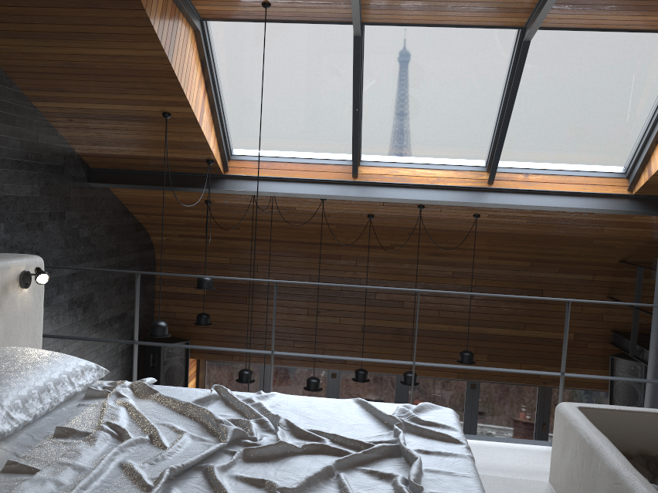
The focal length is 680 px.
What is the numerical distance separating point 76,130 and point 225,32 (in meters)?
1.65

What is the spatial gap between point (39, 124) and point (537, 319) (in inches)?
249

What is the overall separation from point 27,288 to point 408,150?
4.33 metres

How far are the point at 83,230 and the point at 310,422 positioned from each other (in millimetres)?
5022

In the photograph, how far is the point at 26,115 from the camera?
5.61 m

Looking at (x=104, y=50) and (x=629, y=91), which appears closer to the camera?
(x=104, y=50)

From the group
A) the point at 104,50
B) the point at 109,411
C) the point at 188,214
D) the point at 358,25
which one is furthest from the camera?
the point at 188,214

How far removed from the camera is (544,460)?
4.02 m

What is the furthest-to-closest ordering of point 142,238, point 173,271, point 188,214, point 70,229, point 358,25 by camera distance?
point 173,271, point 142,238, point 188,214, point 70,229, point 358,25

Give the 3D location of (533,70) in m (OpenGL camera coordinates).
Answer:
(1.72, 1.48, -5.84)

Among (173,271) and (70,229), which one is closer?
(70,229)

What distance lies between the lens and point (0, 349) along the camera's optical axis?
263cm

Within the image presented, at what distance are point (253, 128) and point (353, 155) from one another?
1010 mm

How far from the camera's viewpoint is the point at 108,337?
7.65m

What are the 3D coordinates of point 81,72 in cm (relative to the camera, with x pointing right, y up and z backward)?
(-189, 132, -518)

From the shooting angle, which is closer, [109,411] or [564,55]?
[109,411]

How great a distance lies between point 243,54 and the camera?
19.5ft

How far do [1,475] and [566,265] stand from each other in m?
7.77

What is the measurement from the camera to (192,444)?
2.19 m

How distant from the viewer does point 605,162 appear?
6.62 meters

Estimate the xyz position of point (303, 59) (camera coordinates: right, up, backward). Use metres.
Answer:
(-0.22, 1.62, -5.94)

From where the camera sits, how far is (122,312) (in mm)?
8037

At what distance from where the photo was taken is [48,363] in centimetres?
254
